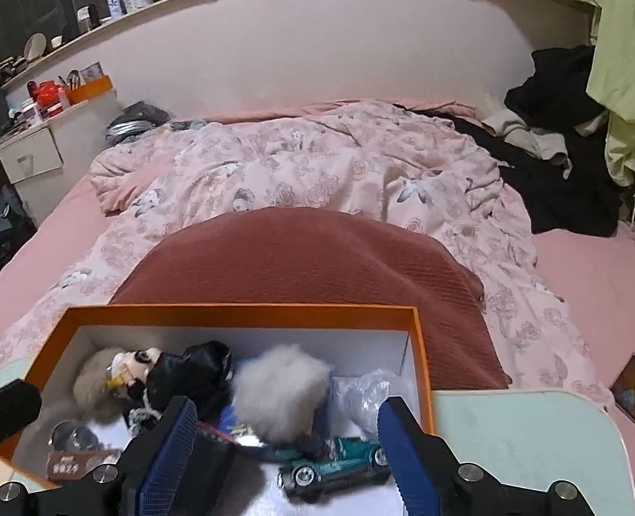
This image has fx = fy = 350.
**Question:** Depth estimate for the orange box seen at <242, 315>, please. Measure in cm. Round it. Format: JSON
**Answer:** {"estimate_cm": 20}

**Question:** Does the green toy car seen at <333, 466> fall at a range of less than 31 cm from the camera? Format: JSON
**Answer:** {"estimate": true}

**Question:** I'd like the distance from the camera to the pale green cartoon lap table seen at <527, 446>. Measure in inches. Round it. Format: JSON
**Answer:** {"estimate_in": 7}

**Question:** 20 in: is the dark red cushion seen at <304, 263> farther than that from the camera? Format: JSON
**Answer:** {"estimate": false}

